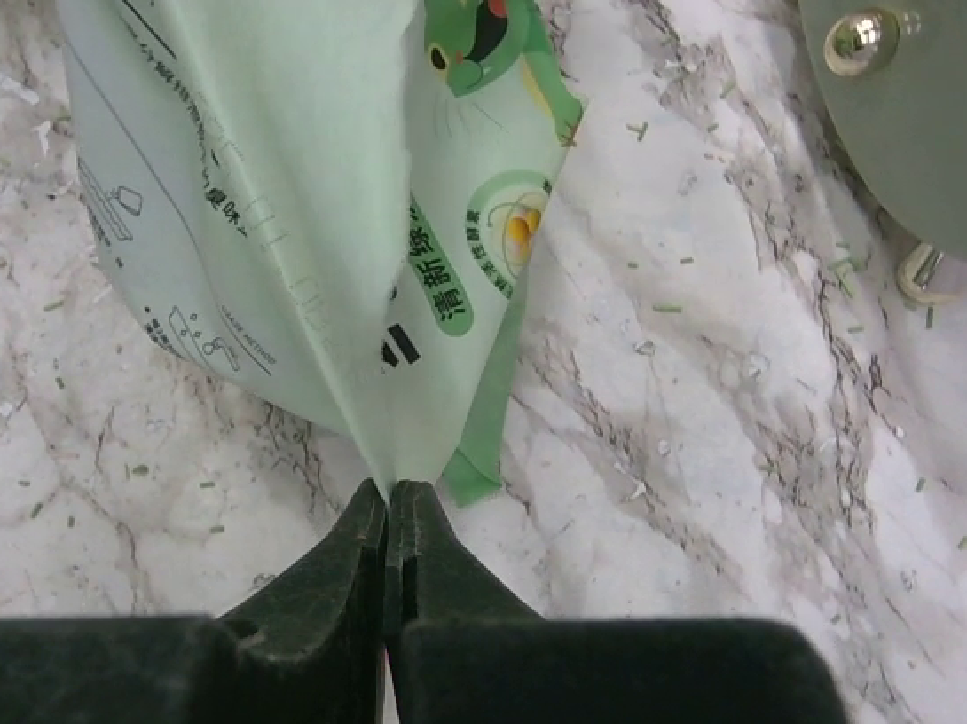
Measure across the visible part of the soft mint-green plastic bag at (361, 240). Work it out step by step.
True size ≈ 12.0 cm
Edges: (96, 240), (531, 240)
Size in pixels = 531 - 96 = 435 px
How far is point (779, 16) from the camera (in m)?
0.32
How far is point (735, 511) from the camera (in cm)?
26.9
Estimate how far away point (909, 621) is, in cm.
25.8
